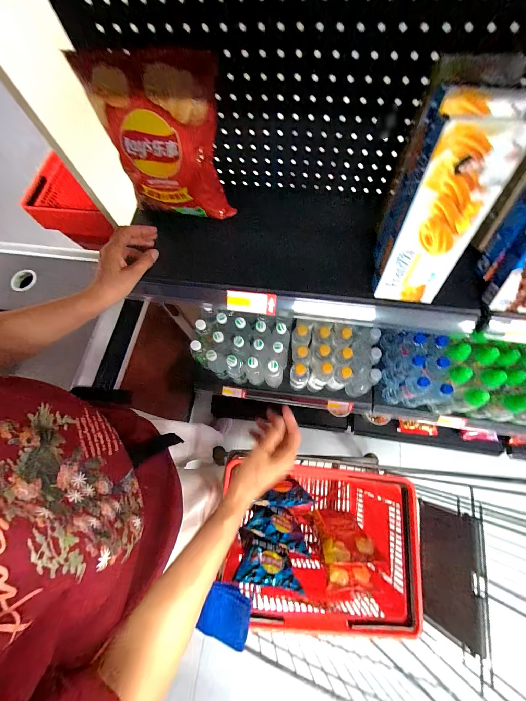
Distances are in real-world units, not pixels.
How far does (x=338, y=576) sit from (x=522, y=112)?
93.4 cm

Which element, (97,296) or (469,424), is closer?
(97,296)

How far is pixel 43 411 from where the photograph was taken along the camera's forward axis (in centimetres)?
28.1

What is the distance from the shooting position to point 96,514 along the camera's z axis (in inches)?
10.53

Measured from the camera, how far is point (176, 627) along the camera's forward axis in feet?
0.93

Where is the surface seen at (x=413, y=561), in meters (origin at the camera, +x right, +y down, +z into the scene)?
(0.371, 0.519, 0.644)

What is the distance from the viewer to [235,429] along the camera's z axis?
4.314 ft

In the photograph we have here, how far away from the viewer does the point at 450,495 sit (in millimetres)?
699

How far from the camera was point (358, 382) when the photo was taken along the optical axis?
86.8 cm

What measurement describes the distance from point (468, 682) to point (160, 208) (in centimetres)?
118.8

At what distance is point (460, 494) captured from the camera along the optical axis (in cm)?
67.6

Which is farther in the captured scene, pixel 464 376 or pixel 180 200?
pixel 464 376

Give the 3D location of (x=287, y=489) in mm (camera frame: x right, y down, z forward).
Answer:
(64, 370, 693)

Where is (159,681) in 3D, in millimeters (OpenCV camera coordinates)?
(-103, 331, 261)

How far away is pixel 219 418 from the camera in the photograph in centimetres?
131.5

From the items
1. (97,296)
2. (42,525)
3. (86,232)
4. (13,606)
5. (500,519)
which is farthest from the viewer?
(86,232)

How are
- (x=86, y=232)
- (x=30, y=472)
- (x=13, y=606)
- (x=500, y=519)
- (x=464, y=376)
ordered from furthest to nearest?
(x=86, y=232)
(x=464, y=376)
(x=500, y=519)
(x=30, y=472)
(x=13, y=606)

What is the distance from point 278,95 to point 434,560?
1.08 m

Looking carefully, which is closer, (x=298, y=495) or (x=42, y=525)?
(x=42, y=525)

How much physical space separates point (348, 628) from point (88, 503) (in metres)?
0.65

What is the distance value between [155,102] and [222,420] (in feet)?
3.86

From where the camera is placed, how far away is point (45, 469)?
0.26 metres

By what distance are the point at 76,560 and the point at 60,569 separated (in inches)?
0.44
